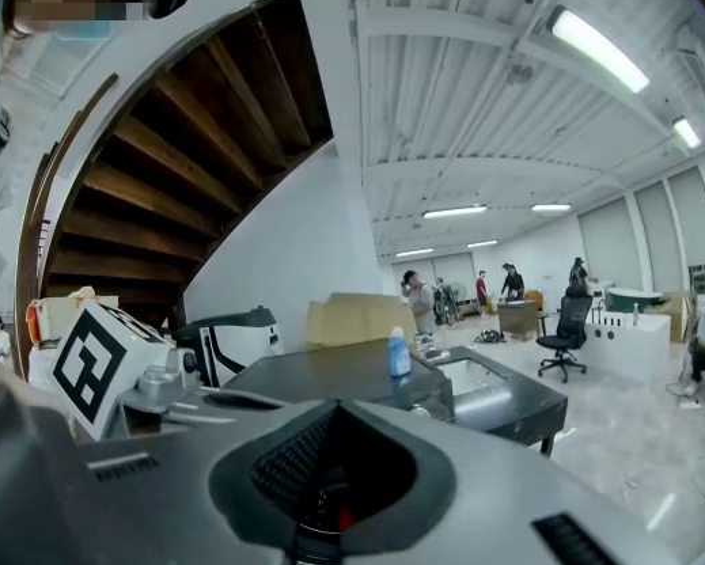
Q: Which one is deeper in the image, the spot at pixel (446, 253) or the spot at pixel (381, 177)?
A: spot at pixel (446, 253)
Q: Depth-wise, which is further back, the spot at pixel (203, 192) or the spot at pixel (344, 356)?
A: spot at pixel (203, 192)
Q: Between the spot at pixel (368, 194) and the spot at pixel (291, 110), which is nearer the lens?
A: spot at pixel (291, 110)
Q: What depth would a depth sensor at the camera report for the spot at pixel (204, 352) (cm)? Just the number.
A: 102.3
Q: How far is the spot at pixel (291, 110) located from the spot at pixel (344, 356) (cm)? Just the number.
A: 154.9
